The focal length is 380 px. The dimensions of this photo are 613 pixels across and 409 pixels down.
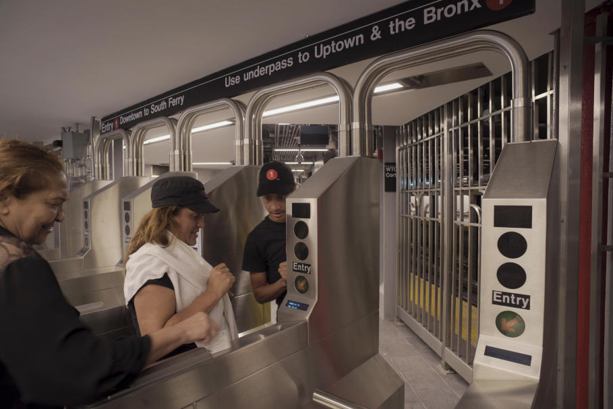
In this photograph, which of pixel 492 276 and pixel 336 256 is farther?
pixel 336 256

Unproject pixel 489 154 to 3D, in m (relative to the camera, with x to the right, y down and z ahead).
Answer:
(1.54, -0.42, 3.26)

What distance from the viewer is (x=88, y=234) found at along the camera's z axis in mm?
3112

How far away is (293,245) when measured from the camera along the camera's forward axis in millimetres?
1503

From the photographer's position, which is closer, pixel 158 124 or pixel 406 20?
pixel 406 20

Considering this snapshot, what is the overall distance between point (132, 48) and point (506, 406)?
2.65 metres

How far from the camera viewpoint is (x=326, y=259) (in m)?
1.49

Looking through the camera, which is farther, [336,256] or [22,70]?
[22,70]

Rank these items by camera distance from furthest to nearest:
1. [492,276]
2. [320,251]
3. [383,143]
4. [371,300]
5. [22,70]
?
[383,143] > [22,70] > [371,300] > [320,251] > [492,276]

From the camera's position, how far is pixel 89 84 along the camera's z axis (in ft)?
10.5

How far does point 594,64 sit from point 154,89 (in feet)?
10.3

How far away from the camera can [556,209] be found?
1271 millimetres

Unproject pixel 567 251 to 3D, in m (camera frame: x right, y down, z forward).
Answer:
(1.07, 0.19, 1.58)

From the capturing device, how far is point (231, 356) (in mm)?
1107

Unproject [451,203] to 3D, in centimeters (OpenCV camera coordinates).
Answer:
(132, -1, 352)

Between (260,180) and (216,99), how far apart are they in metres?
1.05

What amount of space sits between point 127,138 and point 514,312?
3.21 meters

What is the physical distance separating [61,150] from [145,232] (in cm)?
526

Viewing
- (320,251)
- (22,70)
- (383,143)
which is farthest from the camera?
(383,143)

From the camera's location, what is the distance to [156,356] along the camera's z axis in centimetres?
88

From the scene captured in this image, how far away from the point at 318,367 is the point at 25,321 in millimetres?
1067

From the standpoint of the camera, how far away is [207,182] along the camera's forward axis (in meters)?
2.26

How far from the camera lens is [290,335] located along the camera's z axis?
4.38ft
